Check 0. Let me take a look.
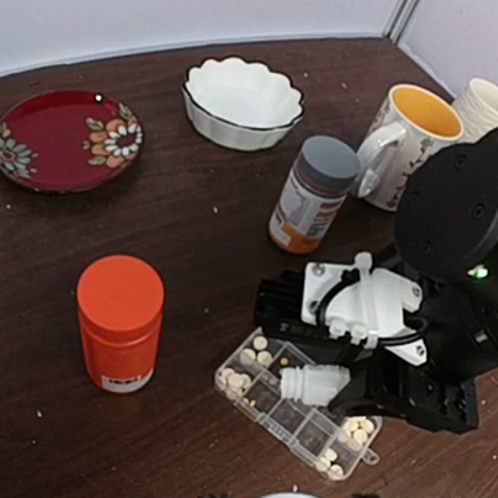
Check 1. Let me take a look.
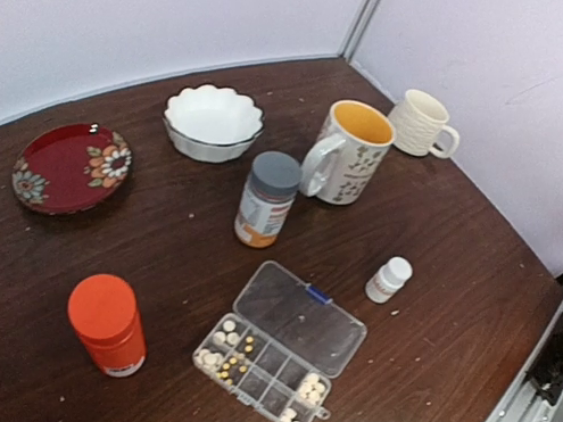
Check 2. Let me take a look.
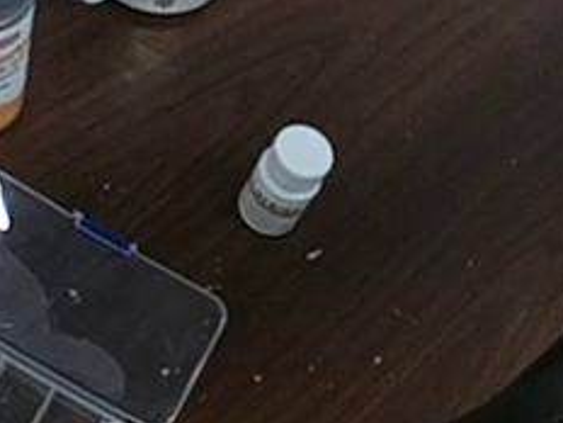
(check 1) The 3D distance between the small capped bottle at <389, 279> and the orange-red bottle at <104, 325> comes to 0.299 m.
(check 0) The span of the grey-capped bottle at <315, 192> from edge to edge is 0.050 m.
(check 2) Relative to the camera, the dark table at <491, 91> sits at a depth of 0.552 m.
